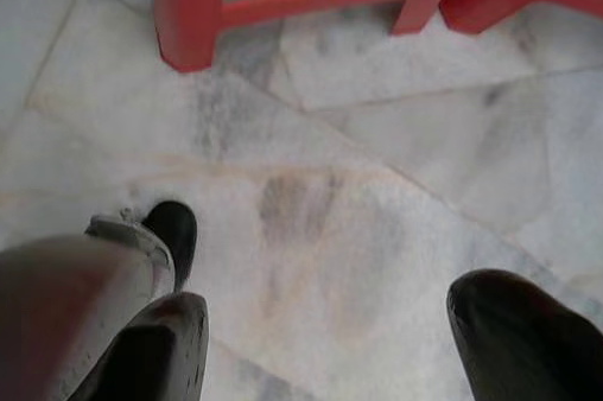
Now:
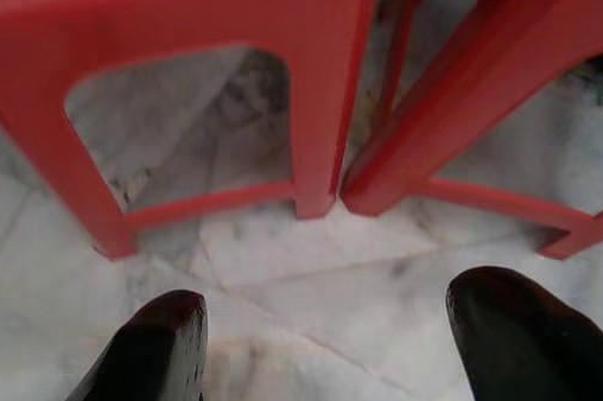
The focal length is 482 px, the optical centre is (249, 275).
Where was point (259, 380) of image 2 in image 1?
[337, 209]
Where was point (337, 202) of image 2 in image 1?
[436, 14]
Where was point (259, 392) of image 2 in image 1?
[336, 221]
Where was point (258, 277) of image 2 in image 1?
[342, 99]
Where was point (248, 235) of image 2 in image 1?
[334, 50]
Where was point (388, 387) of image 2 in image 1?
[465, 220]
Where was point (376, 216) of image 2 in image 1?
[476, 34]
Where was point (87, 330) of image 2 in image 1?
[156, 152]
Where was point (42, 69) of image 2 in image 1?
out of view
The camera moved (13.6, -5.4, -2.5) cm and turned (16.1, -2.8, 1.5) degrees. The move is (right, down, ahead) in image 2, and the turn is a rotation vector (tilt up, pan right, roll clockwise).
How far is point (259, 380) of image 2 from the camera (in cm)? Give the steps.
In image 1: (337, 209)
Lens distortion: small
With the camera's turn undone = (337, 209) rotated by (-16.1, 2.8, -1.5) degrees = (362, 343)
Parallax in x = 362 - 259 = 103 px
Pixels from centre = 362 - 249 = 113 px
Depth = (focal length * move right - pixels from centre * move ahead) / parallax = (482 * 13.6 - 113 * (-2.5)) / 103 = (6555.2 - (-282.5)) / 103 = 6837.7 / 103 = 66.4 cm
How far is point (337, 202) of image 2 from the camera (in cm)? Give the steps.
In image 1: (436, 14)
Lens distortion: small
With the camera's turn undone = (436, 14) rotated by (-16.1, 2.8, -1.5) degrees = (438, 162)
Parallax in x = 438 - 337 = 101 px
Pixels from centre = 438 - 249 = 189 px
Depth = (focal length * move right - pixels from centre * move ahead) / parallax = (482 * 13.6 - 189 * (-2.5)) / 101 = (6555.2 - (-472.5)) / 101 = 7027.7 / 101 = 69.6 cm
